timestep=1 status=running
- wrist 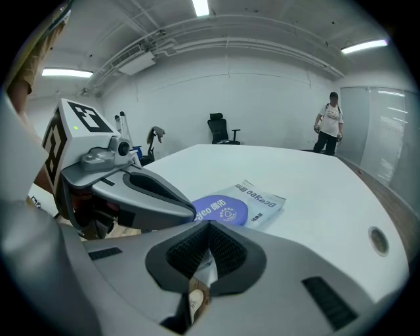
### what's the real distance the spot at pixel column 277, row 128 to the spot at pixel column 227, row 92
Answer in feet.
5.2 ft

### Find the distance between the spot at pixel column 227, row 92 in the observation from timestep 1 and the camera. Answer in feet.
6.4 ft

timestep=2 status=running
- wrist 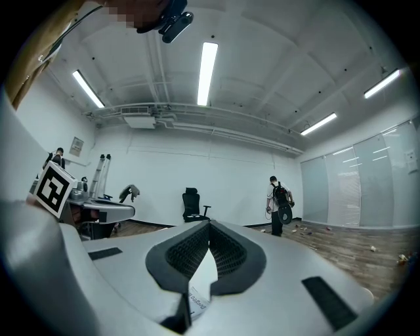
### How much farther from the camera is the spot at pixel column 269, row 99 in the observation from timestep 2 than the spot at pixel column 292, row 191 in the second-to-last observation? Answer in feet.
6.9 ft

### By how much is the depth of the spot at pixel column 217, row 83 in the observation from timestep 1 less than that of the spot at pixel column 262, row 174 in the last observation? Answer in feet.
4.0 ft

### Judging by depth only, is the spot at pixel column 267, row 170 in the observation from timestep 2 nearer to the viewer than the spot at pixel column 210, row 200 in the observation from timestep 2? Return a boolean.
false

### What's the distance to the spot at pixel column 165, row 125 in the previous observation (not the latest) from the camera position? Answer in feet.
7.9 ft

